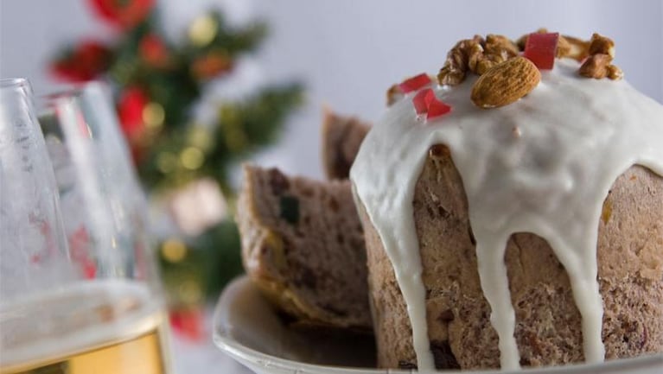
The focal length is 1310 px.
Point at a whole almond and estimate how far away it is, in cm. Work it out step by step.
Pixel: (506, 83)
Opposite edges: (472, 100), (536, 67)
Apparent size = √((536 - 472)² + (100 - 67)²) = 72 px
Actual size ≈ 2.3 cm
Distance from the camera = focal length · actual size / apparent size = 1310 · 2.3 / 72 = 41.8 cm
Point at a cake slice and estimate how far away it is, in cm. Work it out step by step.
Pixel: (304, 248)
Opposite edges: (256, 167), (356, 329)
Apparent size = √((356 - 256)² + (329 - 167)²) = 190 px
Actual size ≈ 7.8 cm
Distance from the camera = focal length · actual size / apparent size = 1310 · 7.8 / 190 = 53.8 cm
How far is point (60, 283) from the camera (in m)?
0.444
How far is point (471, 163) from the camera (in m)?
0.415
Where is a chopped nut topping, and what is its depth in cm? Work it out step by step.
Pixel: (475, 57)
Opposite edges: (437, 74), (512, 41)
Apparent size = √((512 - 437)² + (74 - 41)²) = 82 px
Actual size ≈ 2.8 cm
Distance from the camera = focal length · actual size / apparent size = 1310 · 2.8 / 82 = 44.7 cm
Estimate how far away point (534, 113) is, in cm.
41.9
